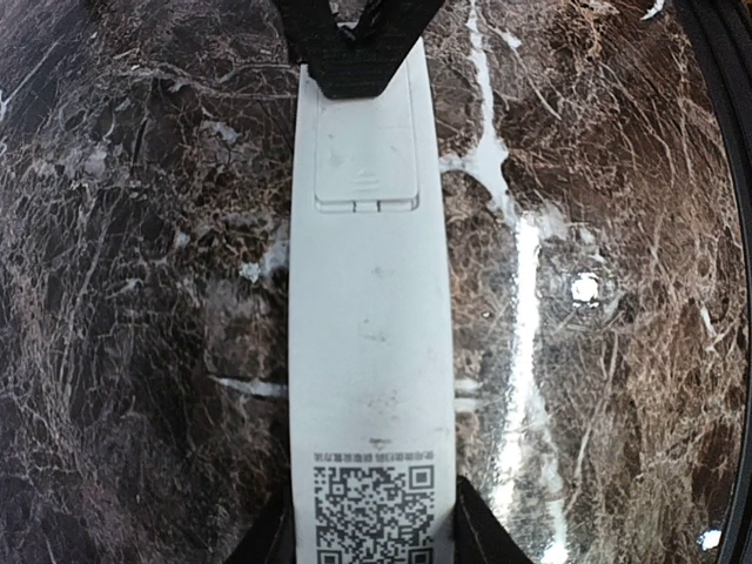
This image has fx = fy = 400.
hand move to the slim white plastic remote control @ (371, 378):
left: 1 millimetre, up: 36 millimetres, forward: 4 millimetres
depth at the QR label:
75 millimetres
